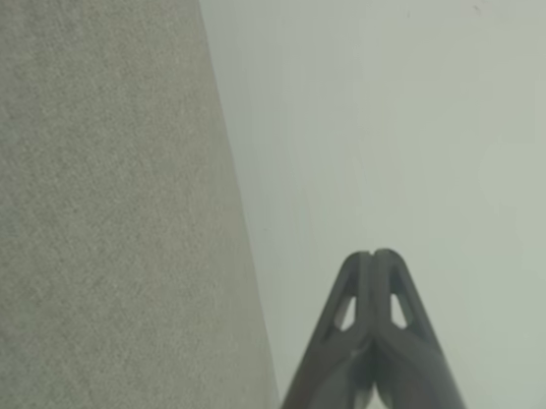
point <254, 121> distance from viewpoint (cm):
65.8
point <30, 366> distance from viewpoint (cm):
20.5
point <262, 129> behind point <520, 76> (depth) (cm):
10.8
